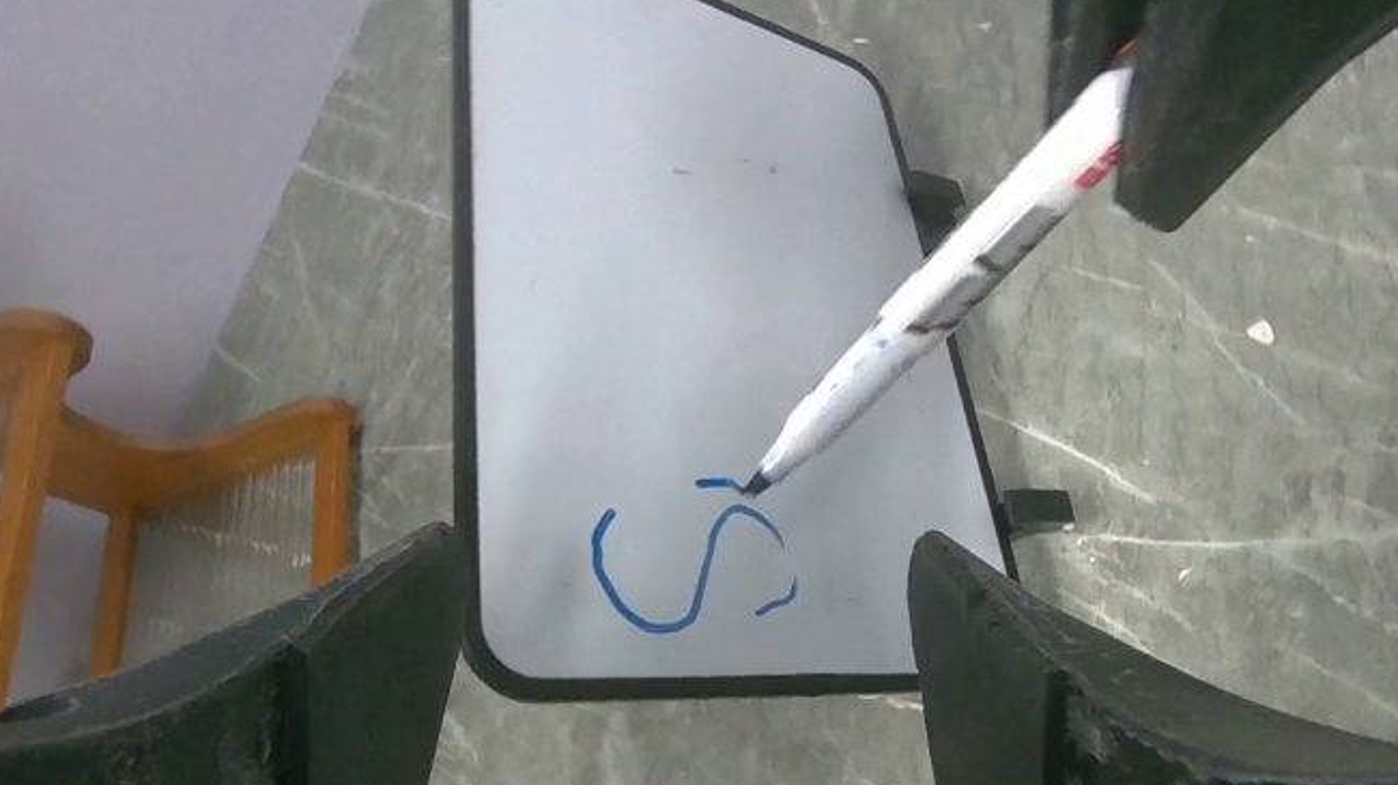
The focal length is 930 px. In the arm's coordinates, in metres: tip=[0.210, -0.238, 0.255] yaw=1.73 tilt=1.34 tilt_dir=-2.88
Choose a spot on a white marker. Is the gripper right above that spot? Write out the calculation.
White marker: pixel (1072, 155)
Going straight down, the gripper lands at: (970, 735)
Offset right in the picture ≈ 0.067 m
Offset up in the picture ≈ 0.040 m
Picture right, in the arm's axes = (cos(yaw), sin(yaw)) = (cos(1.73), sin(1.73)) = (-0.159, 0.987)
Picture up, in the arm's axes = (-sin(yaw), cos(yaw)) = (-0.987, -0.159)
Move = offset right × picture right + offset up × picture up = 0.067 × (-0.159, 0.987) + 0.040 × (-0.987, -0.159) = (-0.050, 0.060) m
Goal = tip + move = (0.210, -0.238) + (-0.050, 0.060) = (0.160, -0.178) m
Length of the move = √((-0.050)² + 0.060²) = 0.078 m
Lined up (within 0.02 m)? 0.078 ≥ 0.02, so no
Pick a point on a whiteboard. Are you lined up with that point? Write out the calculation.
Whiteboard: pixel (685, 235)
Going straight down, the gripper lands at: (970, 735)
Offset right in the picture ≈ -0.060 m
Offset up in the picture ≈ 0.157 m
Picture right, in the arm's axes = (cos(yaw), sin(yaw)) = (cos(1.73), sin(1.73)) = (-0.159, 0.987)
Picture up, in the arm's axes = (-sin(yaw), cos(yaw)) = (-0.987, -0.159)
Move = offset right × picture right + offset up × picture up = -0.060 × (-0.159, 0.987) + 0.157 × (-0.987, -0.159) = (-0.145, -0.084) m
Goal = tip + move = (0.210, -0.238) + (-0.145, -0.084) = (0.065, -0.322) m
Length of the move = √((-0.145)² + (-0.084)²) = 0.168 m
Lined up (within 0.02 m)? 0.168 ≥ 0.02, so no
